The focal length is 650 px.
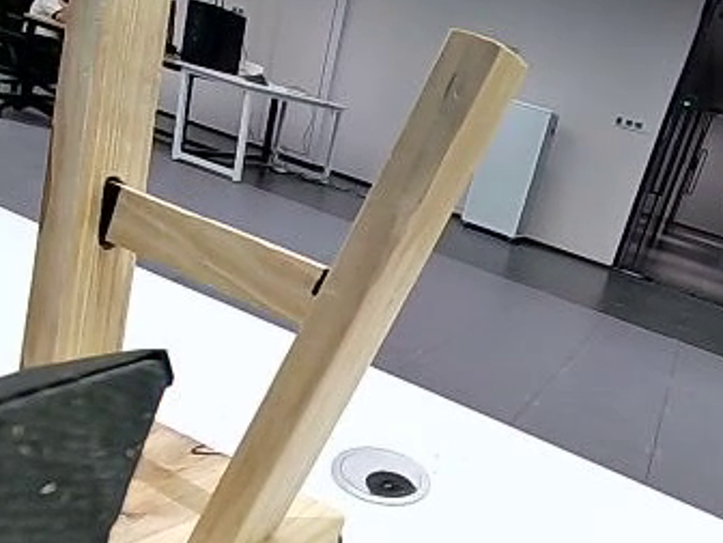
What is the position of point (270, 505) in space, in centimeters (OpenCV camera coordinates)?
(-3.5, 9.2, 26.1)

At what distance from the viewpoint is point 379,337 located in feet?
0.826

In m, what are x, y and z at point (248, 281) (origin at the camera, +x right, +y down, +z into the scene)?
(-0.042, 0.004, 0.264)

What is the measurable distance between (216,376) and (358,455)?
12.1cm

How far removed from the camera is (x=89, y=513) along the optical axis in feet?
0.261

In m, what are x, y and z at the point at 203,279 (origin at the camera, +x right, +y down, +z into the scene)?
(-0.060, 0.004, 0.275)

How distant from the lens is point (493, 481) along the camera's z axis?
39.7 centimetres

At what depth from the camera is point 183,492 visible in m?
0.301

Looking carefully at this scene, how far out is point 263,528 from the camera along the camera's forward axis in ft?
0.875

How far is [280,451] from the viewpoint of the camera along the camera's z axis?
0.801ft

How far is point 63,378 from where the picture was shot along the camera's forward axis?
76 millimetres

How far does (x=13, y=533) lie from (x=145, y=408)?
26 mm

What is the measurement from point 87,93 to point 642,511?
0.382 meters

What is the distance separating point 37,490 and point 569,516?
0.364 metres

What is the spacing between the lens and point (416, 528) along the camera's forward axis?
0.336 meters

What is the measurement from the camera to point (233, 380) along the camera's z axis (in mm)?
459
